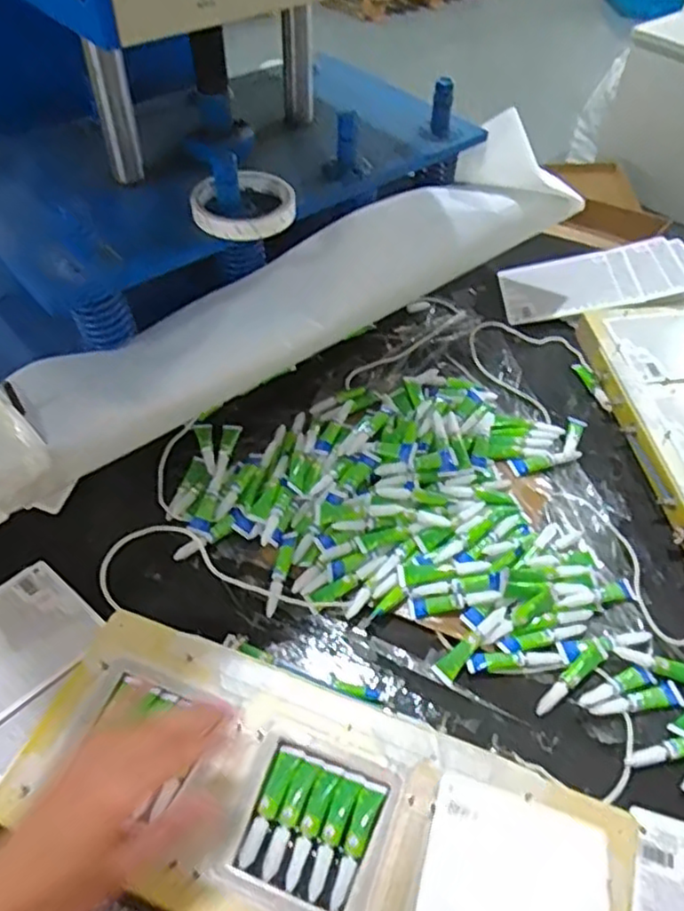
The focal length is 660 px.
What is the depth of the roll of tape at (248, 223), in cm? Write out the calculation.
Opposite edges: (190, 205), (296, 205)
Actual size: about 9.4 cm
Apparent size = 296 - 190 = 106 px
Depth = focal length * actual size / apparent size = 660 * 9.4 / 106 = 58.5 cm
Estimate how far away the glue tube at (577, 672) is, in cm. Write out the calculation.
Opposite edges: (535, 713), (606, 642)
Actual size: about 8.5 cm
Apparent size = sqrt((606 - 535)^2 + (713 - 642)^2) = 100 px
Depth = focal length * actual size / apparent size = 660 * 8.5 / 100 = 56.1 cm
